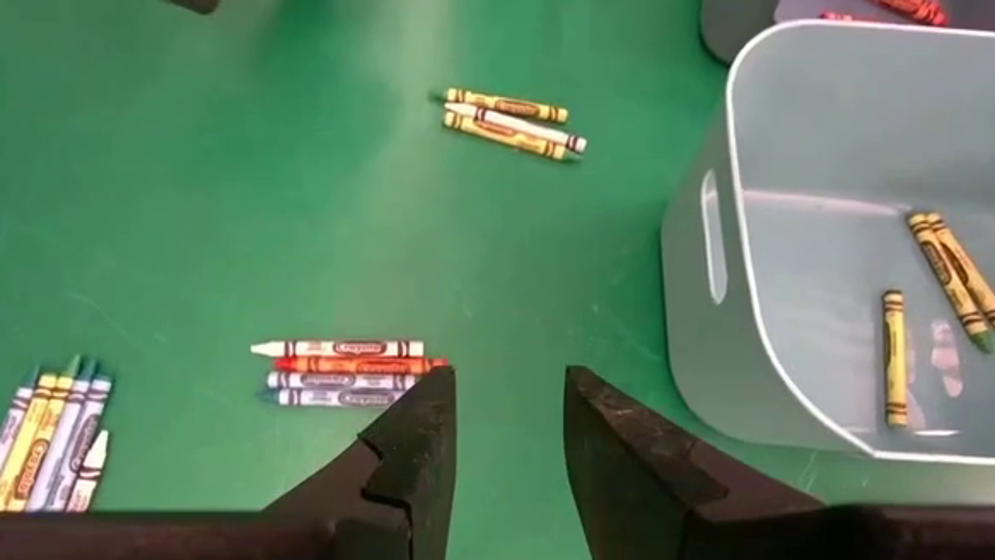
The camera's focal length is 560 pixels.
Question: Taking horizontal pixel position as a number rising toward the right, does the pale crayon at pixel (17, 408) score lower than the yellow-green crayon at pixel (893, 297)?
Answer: yes

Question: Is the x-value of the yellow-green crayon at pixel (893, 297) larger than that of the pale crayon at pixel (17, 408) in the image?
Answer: yes

